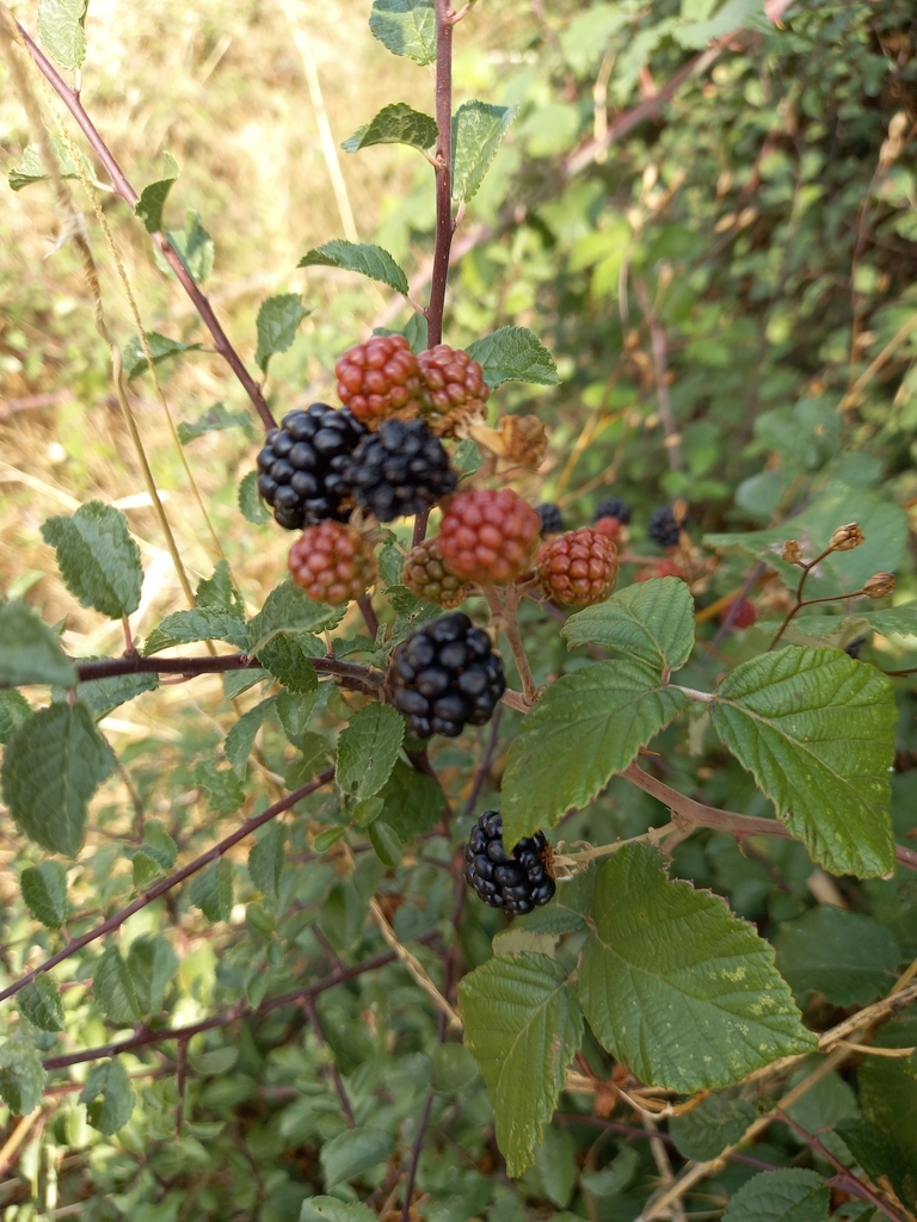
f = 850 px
What's the depth of the green leaf at (679, 981) in this frame (millimeters)? Number only.

133

Could you estimate how far the ripe black blackberry at (308, 466) is from the camera (millimeters)? Number only.

119

From this vantage point, how far off is the unripe red berry at (490, 536) (millimeters)? Number only.

106

